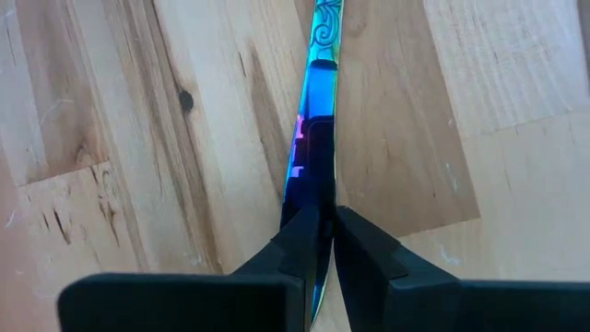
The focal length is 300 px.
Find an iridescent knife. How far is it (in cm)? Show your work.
Position in the image: (310, 181)
Edge pixels: (290, 156), (334, 160)
Apparent size = √((334 − 290)² + (160 − 156)²) = 44 px
True size ≈ 1.5 cm
Depth = focal length × true size ÷ apparent size = 300 × 1.5 ÷ 44 = 10.2 cm
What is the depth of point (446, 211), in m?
0.099
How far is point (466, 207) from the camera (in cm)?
9.8
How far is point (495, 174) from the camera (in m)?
0.096
